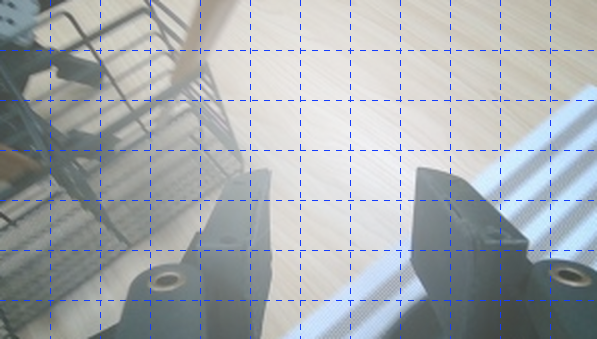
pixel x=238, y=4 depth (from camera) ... 18.7 inches
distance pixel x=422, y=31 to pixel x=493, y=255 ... 15.3 inches
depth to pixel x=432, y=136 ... 13.7 inches
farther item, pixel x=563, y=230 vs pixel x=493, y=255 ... Pixel x=563, y=230
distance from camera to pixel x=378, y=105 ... 14.7 inches
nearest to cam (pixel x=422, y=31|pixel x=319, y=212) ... Pixel x=319, y=212
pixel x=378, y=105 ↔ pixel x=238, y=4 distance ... 8.1 inches
